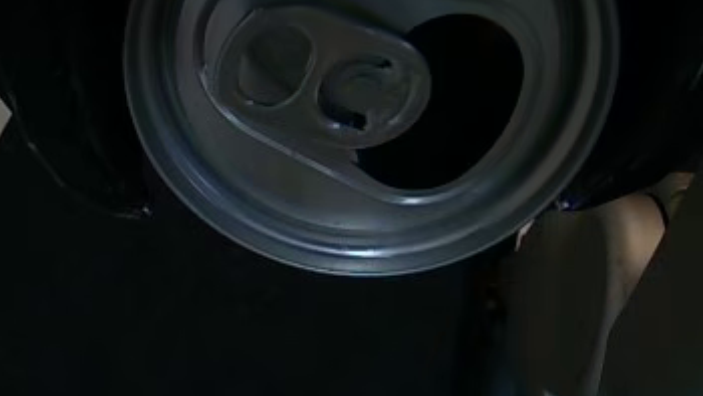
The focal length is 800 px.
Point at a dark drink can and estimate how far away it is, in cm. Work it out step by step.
Position in the image: (372, 33)
Edge pixels: (128, 26), (615, 59)
Size in the image = sqrt((615 - 128)^2 + (59 - 26)^2) = 488 px
Physical size: about 4.8 cm
Distance from the camera = focal length * physical size / size in the image = 800 * 4.8 / 488 = 7.9 cm
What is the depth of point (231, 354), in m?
0.62
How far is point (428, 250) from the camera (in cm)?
9.5
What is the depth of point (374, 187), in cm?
8.7
